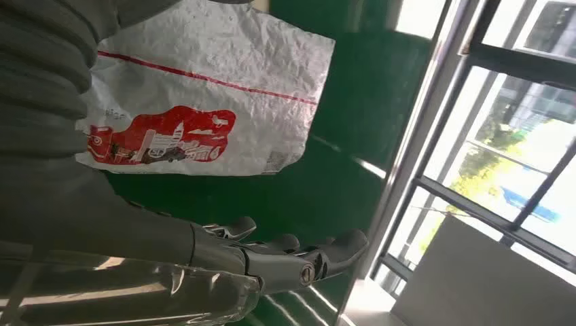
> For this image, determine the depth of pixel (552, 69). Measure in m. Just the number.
1.963
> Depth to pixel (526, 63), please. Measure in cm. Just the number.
204.9
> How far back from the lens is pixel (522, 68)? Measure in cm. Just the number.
206.9
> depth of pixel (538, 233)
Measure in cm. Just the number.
225.3
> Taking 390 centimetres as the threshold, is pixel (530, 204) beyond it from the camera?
no
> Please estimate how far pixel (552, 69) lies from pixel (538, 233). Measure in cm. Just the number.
122.2
